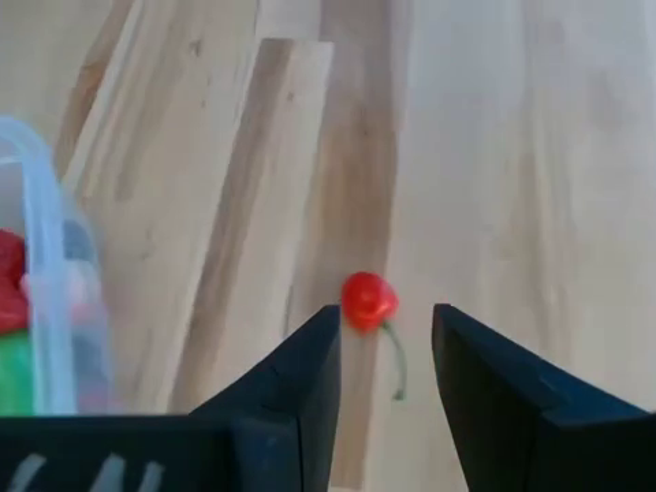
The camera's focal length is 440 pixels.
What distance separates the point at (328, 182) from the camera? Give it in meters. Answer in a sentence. Relative to the camera, the point at (328, 182) sits at a depth of 0.222 m.
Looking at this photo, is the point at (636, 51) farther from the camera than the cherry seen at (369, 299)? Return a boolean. True
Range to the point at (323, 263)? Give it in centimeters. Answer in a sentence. Along the camera's viewing axis, the point at (323, 263) is 20.9 cm out.
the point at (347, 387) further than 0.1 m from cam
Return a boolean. True
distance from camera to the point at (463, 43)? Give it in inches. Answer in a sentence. The depth of the point at (463, 43) is 9.6 in.
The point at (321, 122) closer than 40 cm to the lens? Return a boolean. True
